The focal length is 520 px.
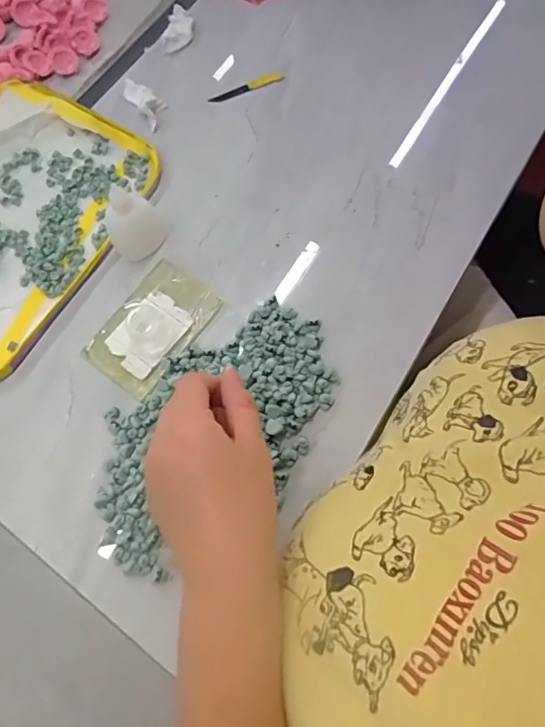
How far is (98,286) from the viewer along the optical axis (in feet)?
1.455

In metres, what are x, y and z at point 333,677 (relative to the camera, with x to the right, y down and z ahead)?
(0.025, 0.131, 0.251)

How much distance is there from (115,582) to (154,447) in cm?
14.9

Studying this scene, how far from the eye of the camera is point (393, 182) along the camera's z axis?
1.555ft

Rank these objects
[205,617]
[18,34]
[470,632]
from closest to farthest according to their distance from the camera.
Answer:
[470,632], [205,617], [18,34]

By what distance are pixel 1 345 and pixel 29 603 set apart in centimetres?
19.5

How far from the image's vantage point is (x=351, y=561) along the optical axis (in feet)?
0.900

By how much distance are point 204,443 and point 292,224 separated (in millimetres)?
247

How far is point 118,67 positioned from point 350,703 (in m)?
0.572

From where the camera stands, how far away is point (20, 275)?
17.47 inches

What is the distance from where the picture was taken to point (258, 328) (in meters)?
0.430

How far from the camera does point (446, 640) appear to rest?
0.731 ft

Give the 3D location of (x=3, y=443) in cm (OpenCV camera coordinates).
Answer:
(-21.4, 5.9, 41.6)

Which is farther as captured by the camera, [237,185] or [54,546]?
[237,185]

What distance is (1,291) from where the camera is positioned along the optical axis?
44.2cm

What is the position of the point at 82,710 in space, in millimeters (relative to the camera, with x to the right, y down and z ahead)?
(-126, 221, 376)

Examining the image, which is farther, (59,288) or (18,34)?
(18,34)

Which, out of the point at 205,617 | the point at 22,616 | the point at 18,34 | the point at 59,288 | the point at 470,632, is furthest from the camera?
the point at 18,34

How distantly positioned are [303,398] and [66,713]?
25.8cm

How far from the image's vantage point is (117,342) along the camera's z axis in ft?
1.406

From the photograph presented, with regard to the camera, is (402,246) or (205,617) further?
(402,246)

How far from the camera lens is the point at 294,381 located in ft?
1.364

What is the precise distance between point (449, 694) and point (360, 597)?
5.6 centimetres
